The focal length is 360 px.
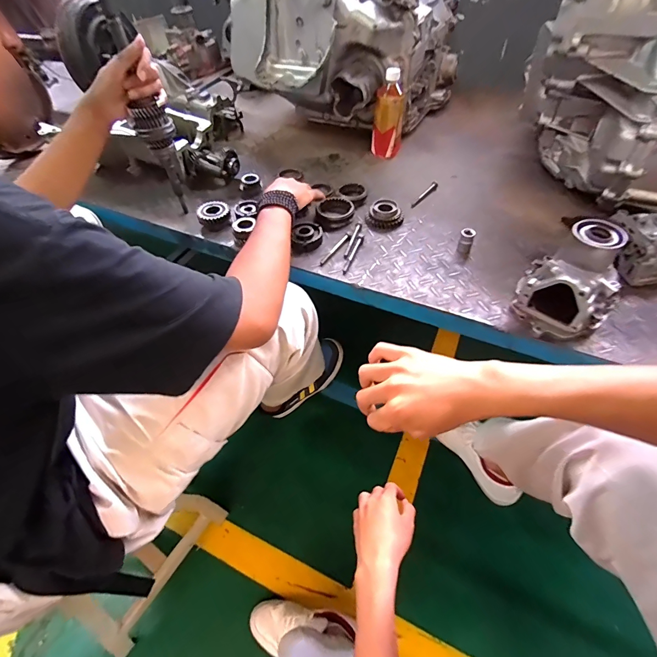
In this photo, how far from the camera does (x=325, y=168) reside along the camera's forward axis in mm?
918

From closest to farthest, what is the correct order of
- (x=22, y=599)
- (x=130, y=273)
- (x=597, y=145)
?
(x=130, y=273) < (x=22, y=599) < (x=597, y=145)

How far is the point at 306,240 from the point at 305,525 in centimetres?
101.6

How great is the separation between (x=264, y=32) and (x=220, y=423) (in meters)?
0.866

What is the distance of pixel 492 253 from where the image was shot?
0.700 meters

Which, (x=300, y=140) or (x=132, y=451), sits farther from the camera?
(x=300, y=140)

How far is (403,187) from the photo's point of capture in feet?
2.869

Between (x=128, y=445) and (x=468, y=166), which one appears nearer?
(x=128, y=445)

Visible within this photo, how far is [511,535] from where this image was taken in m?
0.940

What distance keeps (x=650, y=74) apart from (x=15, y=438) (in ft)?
3.518

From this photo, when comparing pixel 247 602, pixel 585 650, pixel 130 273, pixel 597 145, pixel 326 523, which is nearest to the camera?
pixel 130 273

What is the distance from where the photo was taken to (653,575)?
365 millimetres

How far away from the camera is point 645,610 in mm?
404

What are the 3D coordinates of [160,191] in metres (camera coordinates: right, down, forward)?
(-0.395, -0.321, 0.853)

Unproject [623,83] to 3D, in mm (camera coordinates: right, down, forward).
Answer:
(475, -394, 585)

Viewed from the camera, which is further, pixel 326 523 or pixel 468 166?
pixel 326 523

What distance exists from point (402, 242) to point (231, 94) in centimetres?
83.2

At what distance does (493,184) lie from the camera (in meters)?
0.851

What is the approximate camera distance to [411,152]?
0.978 m

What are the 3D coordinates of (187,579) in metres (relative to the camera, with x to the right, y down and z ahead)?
(-0.379, 0.674, 0.978)

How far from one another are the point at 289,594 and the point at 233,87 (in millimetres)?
1451

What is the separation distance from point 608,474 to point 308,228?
58.3 centimetres

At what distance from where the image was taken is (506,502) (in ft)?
2.593
